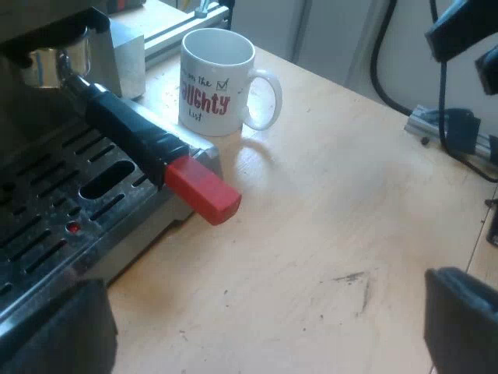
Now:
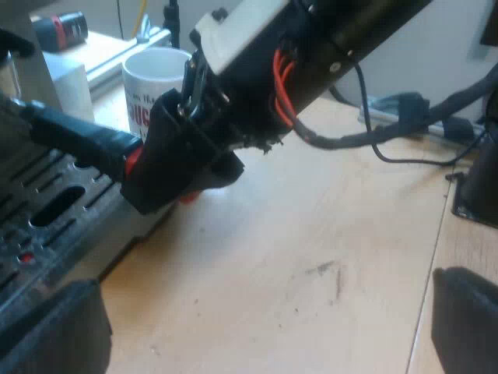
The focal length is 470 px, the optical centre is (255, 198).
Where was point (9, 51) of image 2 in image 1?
[87, 27]
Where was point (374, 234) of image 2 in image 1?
[406, 251]
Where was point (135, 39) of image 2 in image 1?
[193, 12]
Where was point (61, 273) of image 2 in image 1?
[105, 249]
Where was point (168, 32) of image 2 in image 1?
[226, 8]
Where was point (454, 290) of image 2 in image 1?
on the gripper
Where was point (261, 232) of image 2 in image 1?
[295, 232]
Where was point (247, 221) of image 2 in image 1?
[283, 219]
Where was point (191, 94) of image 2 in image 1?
moved
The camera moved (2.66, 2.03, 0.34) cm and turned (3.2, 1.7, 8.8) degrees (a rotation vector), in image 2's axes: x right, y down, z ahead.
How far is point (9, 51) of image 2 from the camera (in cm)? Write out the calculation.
Match in image 1: (87, 27)
Lens distortion: small
Corrected for the turn = (87, 27) rotated by (-3.2, -1.7, -8.8) degrees = (52, 83)
Shift in x = 52 - 9 = 43 px
Pixels from centre = 52 - 255 = -203 px
Depth = (focal length * move right - pixels from centre * move ahead) / shift = (470 * 2.66 - (-203) * 0.34) / 43 = (1250.2 - (-69.02)) / 43 = 1319.22 / 43 = 30.7 cm
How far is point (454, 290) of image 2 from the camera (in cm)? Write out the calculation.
Match in image 1: it moves with the camera, so can't triangulate
Depth by eye ~ 10.7 cm
